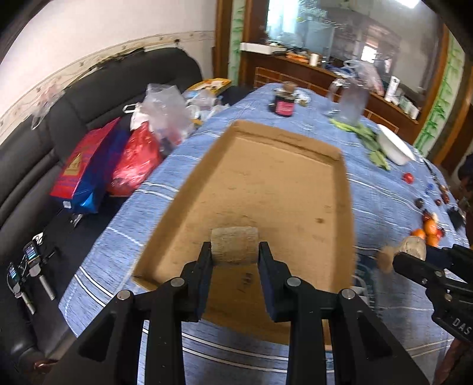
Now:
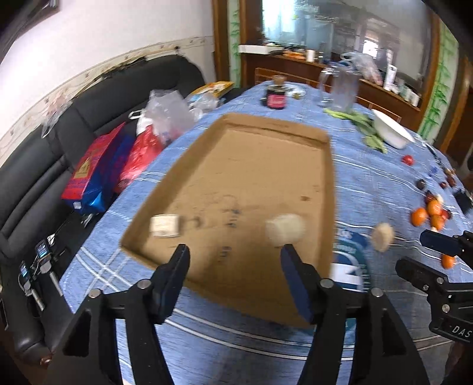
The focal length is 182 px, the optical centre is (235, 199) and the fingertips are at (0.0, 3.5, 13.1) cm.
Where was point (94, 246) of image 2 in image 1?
[98, 272]
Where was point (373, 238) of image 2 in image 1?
[378, 260]
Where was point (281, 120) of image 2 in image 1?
[295, 133]
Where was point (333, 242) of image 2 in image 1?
[351, 270]
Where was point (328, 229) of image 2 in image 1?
[344, 253]
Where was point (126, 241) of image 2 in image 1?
[139, 272]
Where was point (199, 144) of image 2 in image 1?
[210, 154]
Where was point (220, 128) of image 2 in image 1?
[229, 136]
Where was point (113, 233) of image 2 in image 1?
[118, 257]
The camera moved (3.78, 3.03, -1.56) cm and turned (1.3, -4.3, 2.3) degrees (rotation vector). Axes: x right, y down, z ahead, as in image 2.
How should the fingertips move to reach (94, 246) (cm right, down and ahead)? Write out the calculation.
Same point in image 1: (98, 272)
Lens distortion: too large to triangulate
Estimated depth ≈ 17.1 cm
Right of the camera ≈ -17.7 cm
Down from the camera ≈ 6.0 cm
From the fingertips = (right, down, depth) − fingertips = (-17.7, 6.0, 17.1) − (0.0, 3.5, 13.1) = (-17.7, 2.5, 4.0) cm
Between the fingers? no
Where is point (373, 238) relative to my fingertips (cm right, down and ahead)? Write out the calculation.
Same point in image 1: (378, 260)
Lens distortion: too large to triangulate
Estimated depth ≈ 18.4 cm
Right of the camera ≈ 18.0 cm
Down from the camera ≈ 5.2 cm
From the fingertips = (right, down, depth) − fingertips = (18.0, 5.2, 18.4) − (0.0, 3.5, 13.1) = (18.0, 1.7, 5.3) cm
Between the fingers? no
